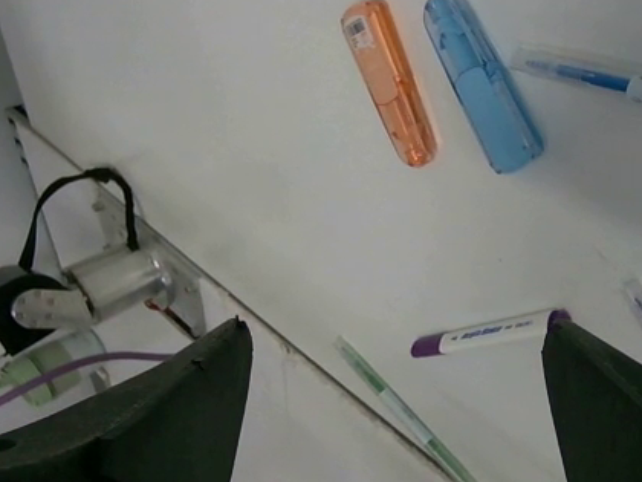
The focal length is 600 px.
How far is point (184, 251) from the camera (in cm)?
58.6
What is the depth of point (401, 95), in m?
0.297
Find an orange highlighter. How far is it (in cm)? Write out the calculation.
Position in the image: (369, 23)
Endpoints: (359, 2), (419, 166)
Size in pixels = sqrt((419 - 359)**2 + (166 - 2)**2) = 175 px
Physical size ~ 8.4 cm
Distance from the camera = focal length * physical size / size in pixels = 600 * 8.4 / 175 = 28.8 cm
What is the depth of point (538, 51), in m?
0.248
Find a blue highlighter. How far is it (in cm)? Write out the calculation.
Position in the image: (505, 129)
Endpoints: (456, 91), (504, 67)
Size in pixels = sqrt((504 - 456)**2 + (91 - 67)**2) = 54 px
Physical size ~ 2.3 cm
Distance from the camera = focal length * physical size / size in pixels = 600 * 2.3 / 54 = 25.6 cm
